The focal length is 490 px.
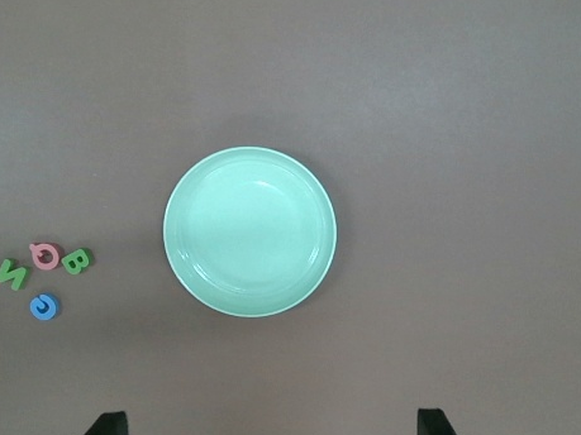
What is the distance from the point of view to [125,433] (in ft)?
0.508

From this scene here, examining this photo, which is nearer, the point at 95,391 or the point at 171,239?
the point at 171,239

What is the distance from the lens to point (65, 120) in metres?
0.579

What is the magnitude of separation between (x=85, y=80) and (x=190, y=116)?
126mm

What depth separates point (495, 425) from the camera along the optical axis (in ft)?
1.996

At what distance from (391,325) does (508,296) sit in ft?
0.482

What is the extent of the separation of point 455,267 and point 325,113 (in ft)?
0.789

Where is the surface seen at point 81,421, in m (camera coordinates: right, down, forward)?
(-0.270, 0.265, 0.626)

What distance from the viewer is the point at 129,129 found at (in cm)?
57.8

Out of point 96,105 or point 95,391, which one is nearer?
point 96,105

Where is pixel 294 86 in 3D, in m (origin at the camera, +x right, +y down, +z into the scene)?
(0.005, -0.149, 0.566)

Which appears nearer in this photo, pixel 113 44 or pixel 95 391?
pixel 113 44

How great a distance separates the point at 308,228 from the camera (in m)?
0.579

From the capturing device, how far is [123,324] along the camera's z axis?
607 mm

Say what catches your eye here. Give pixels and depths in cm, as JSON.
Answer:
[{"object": "mint plate", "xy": [249, 233], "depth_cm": 58.4}]

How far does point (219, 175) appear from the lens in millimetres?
575

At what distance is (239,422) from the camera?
24.37 inches

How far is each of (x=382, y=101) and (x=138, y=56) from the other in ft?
0.927
